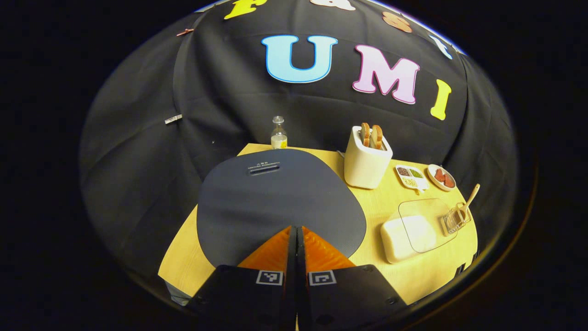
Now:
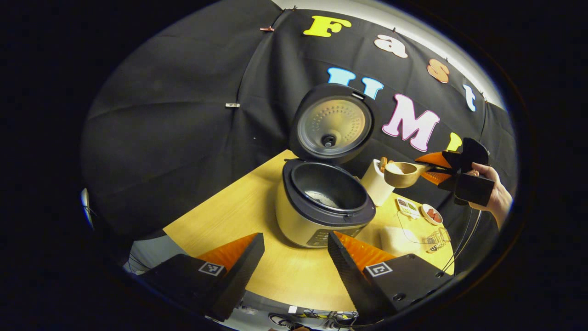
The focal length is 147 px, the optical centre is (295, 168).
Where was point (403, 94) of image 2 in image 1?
[365, 44]
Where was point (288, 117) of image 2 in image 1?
[236, 108]
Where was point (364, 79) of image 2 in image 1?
[310, 38]
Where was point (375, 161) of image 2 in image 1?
[354, 129]
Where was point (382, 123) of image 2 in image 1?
[351, 80]
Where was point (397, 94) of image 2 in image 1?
[358, 46]
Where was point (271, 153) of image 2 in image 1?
[237, 151]
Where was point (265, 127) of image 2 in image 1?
[216, 128]
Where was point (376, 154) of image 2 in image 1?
[355, 118]
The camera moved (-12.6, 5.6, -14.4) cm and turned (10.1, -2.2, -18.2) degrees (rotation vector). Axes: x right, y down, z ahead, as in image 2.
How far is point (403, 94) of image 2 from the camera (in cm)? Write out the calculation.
Same point in image 1: (365, 44)
Lens distortion: too large to triangulate
Depth by eye ≈ 56.4 cm
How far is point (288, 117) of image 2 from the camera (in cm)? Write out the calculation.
Same point in image 1: (236, 108)
Lens distortion: too large to triangulate
Depth by eye ≈ 81.5 cm
